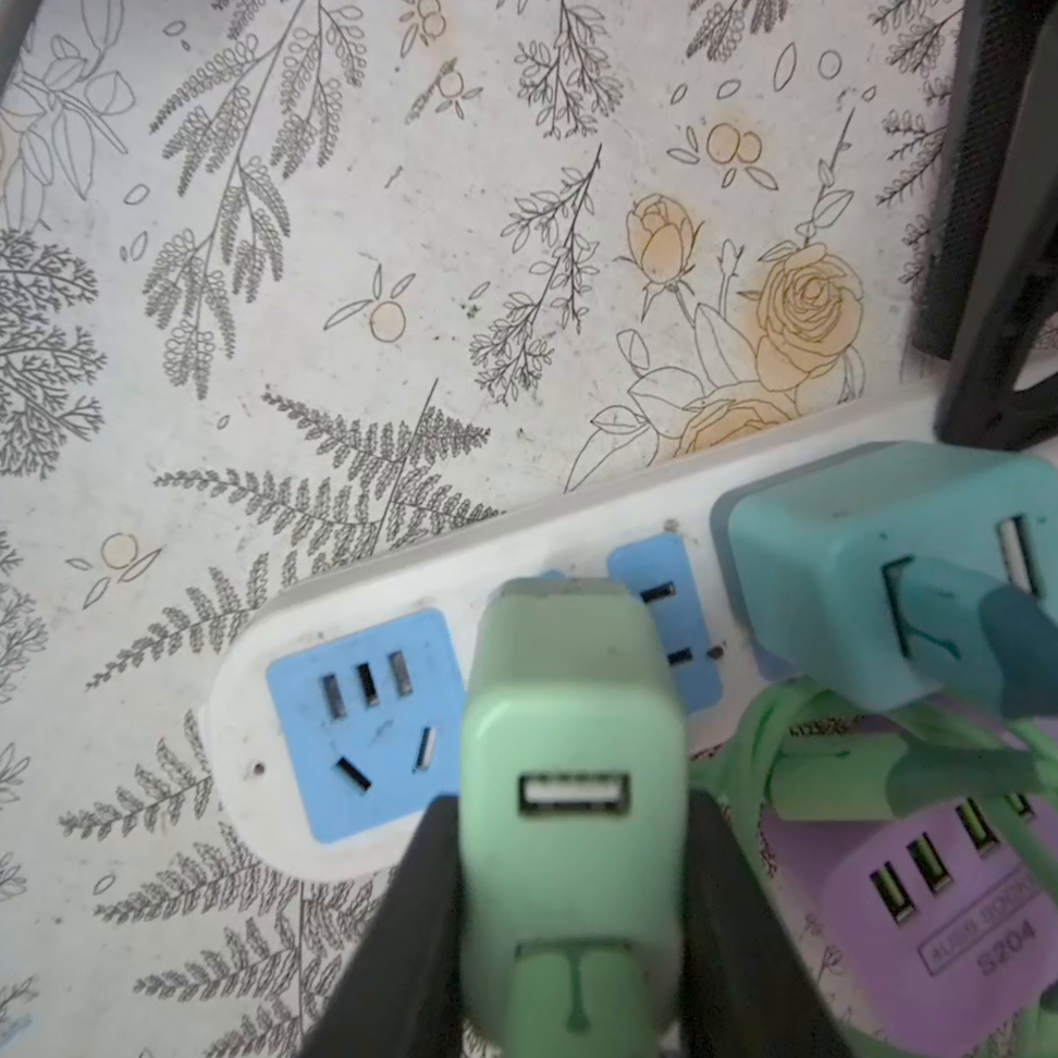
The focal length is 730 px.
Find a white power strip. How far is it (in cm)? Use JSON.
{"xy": [560, 537], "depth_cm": 13.8}
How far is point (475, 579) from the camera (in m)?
0.136
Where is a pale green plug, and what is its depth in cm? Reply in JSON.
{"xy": [575, 723], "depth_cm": 7.9}
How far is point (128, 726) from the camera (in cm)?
15.9
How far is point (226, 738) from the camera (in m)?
0.133
